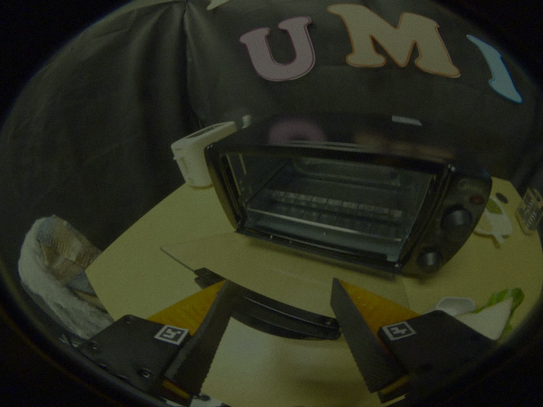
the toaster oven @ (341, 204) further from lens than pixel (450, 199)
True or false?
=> true
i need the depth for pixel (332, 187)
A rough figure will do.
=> 37 centimetres
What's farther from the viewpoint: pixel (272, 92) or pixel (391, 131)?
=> pixel (272, 92)
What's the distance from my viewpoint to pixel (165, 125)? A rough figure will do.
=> 66 centimetres
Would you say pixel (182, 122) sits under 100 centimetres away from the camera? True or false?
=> true
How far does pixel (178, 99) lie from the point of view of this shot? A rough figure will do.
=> 65 centimetres
